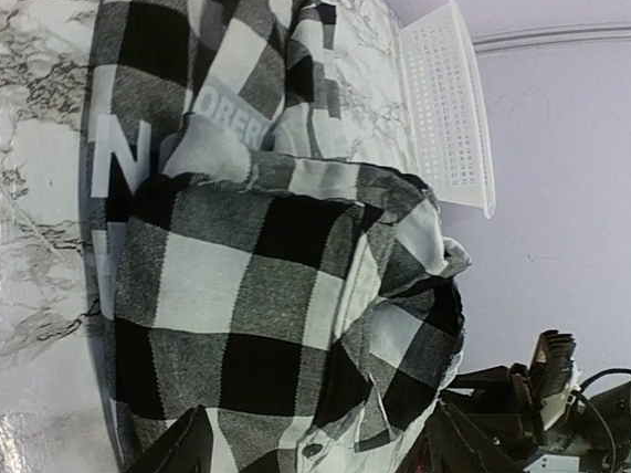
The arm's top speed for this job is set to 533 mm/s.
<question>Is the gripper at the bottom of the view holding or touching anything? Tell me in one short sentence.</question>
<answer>Its dark fingertips are over the checked cloth, but it isn't clear whether they are gripping it.</answer>
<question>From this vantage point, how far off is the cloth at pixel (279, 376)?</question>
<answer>17.3 cm.</answer>
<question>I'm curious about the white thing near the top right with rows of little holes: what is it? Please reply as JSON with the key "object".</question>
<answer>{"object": "plastic basket"}</answer>
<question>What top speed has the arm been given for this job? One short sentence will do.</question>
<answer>The arm's top speed is set to 533 mm/s.</answer>
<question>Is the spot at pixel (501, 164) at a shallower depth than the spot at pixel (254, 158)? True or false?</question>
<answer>False.</answer>
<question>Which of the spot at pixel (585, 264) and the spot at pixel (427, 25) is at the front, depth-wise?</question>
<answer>The spot at pixel (427, 25).</answer>
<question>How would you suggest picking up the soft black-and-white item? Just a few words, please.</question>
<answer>Pinch a fold and lift gently</answer>
